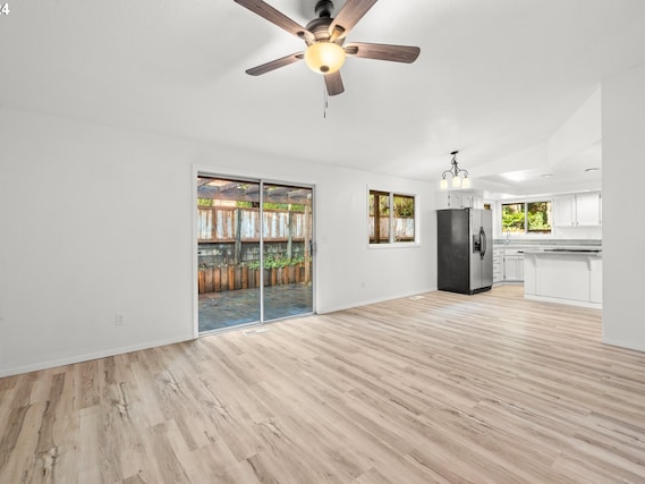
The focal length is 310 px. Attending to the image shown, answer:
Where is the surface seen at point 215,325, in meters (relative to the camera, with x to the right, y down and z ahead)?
(-1.45, 1.14, 4.18)

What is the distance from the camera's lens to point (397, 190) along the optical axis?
630 cm

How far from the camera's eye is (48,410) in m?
2.23

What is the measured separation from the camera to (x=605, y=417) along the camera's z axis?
6.80 ft

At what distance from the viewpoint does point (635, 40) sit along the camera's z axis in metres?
2.74

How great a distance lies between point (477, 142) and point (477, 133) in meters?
0.38

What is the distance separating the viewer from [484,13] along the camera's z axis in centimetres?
224

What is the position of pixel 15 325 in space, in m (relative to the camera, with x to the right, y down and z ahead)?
(-2.85, 0.78, 2.85)

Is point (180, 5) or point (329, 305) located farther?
point (329, 305)

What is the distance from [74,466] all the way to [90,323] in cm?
188

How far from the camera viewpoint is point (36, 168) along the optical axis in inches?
116

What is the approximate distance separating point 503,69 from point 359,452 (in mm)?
3464

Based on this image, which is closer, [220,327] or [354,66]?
[354,66]

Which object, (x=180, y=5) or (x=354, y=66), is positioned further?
(x=354, y=66)

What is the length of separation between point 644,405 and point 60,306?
4.99 m

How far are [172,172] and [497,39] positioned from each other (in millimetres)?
3512

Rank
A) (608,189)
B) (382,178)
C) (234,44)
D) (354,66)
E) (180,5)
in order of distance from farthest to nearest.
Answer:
(382,178)
(608,189)
(354,66)
(234,44)
(180,5)

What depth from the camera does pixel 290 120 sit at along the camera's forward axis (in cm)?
359

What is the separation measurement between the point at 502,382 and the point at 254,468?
2.09m

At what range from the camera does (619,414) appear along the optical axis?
6.93 ft

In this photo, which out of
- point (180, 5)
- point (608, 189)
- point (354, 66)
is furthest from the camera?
point (608, 189)

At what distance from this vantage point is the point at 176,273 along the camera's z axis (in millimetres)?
3716

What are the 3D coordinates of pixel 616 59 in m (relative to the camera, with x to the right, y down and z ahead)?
(2.82, -1.75, 2.99)
